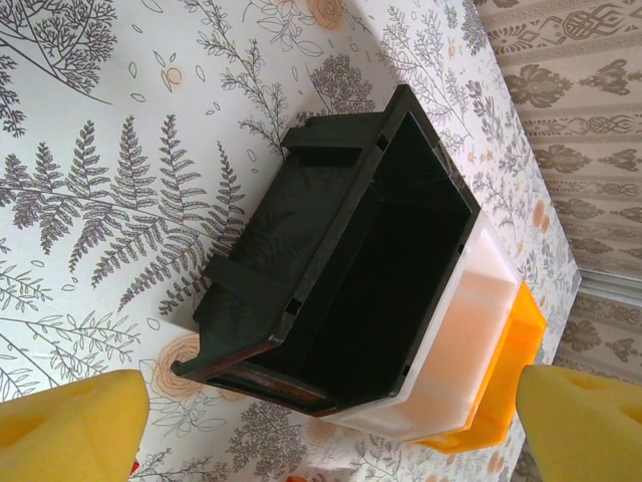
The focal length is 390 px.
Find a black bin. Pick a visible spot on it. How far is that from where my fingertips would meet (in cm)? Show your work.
Where the fingertips would meet: pixel (332, 384), depth: about 9.4 cm
Black bin: pixel (313, 315), depth: about 28.8 cm
Forward = object depth - fingertip depth = 28.8 - 9.4 = 19.4 cm
Right of the fingertips: about -1.0 cm
Down from the fingertips: about 2.0 cm
Total distance = sqrt(forward^2 + right^2 + down^2) = sqrt(19.4^2 + (-1.0)^2 + 2.0^2) = 19.5 cm
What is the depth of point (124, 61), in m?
0.18
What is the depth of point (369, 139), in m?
0.19
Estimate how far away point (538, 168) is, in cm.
53.5
